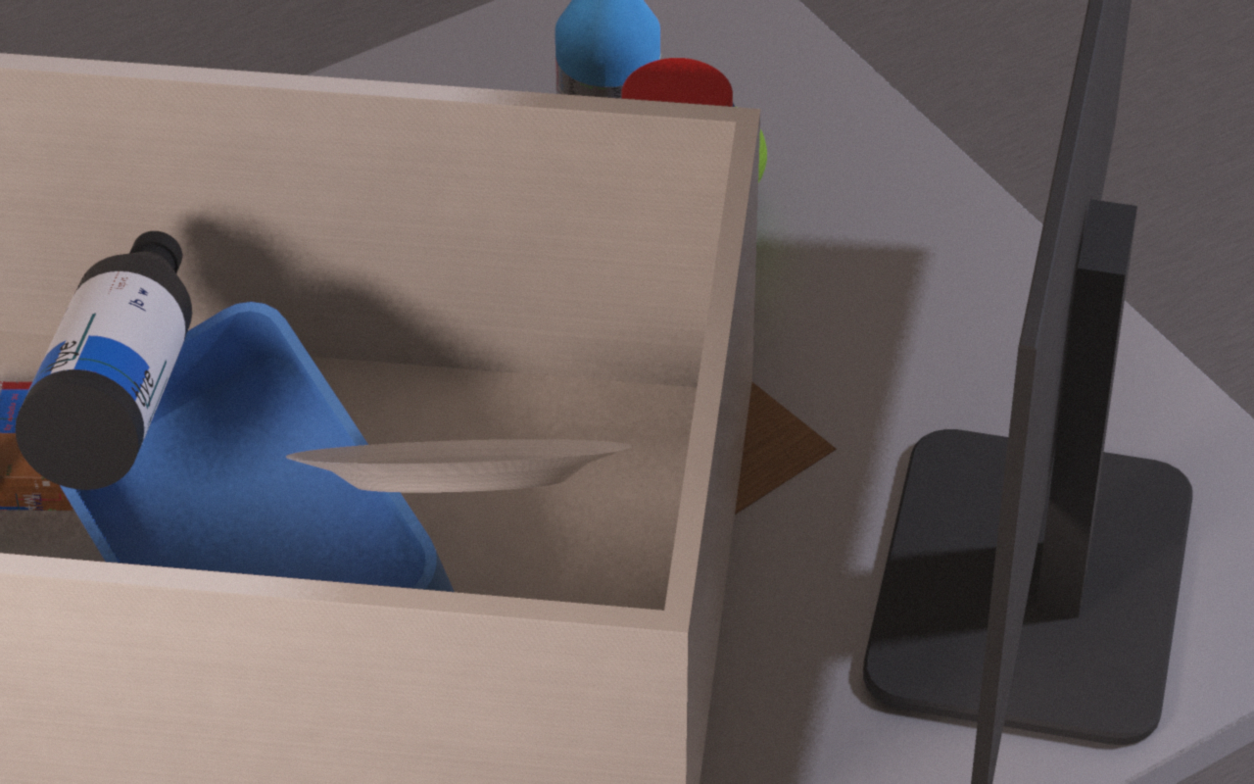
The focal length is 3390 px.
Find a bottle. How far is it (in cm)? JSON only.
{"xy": [107, 367], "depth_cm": 182.1}
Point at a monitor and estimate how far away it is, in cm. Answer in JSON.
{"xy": [1080, 564], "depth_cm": 192.3}
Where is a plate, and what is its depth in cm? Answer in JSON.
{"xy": [459, 471], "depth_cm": 175.7}
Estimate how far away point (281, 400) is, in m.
1.995
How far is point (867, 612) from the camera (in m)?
1.971
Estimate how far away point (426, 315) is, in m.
2.081
